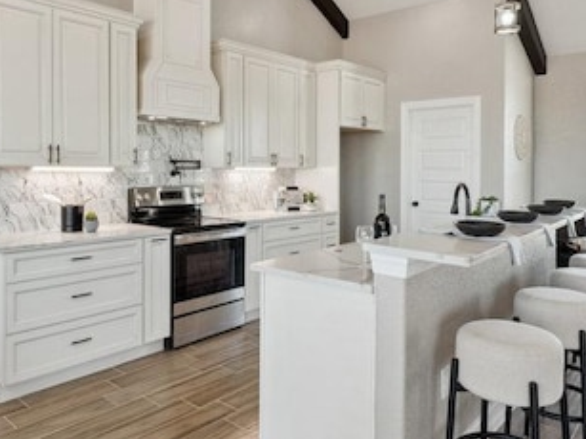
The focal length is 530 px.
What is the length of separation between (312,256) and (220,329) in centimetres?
200

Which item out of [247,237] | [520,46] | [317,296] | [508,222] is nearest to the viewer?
[317,296]

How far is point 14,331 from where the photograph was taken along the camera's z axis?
10.4 feet

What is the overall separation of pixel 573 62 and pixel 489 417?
4.74m

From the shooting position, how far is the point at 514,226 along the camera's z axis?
3.01 m

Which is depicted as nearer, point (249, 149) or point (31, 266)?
point (31, 266)

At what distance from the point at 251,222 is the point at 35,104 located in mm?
1964

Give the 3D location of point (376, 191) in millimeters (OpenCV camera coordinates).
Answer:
(1018, -360, 6451)

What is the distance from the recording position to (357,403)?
7.25 ft

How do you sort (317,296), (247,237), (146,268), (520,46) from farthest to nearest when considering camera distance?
(520,46) > (247,237) > (146,268) > (317,296)

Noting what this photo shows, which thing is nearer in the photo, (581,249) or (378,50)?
(581,249)

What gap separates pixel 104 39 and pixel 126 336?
2.14 metres

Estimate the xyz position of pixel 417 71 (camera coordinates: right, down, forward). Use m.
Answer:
(1.42, -1.71, 5.95)

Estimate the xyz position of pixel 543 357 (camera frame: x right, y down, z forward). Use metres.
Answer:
(0.89, 0.48, 1.95)

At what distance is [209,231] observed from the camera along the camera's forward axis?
13.8 ft

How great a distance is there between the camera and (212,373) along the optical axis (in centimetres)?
365

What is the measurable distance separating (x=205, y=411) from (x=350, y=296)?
1.41 meters

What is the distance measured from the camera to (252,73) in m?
4.96

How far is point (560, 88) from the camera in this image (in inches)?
239

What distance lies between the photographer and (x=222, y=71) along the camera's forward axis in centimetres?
470

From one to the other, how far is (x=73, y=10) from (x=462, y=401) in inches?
134

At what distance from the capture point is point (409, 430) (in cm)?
211

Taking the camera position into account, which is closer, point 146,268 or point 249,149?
point 146,268
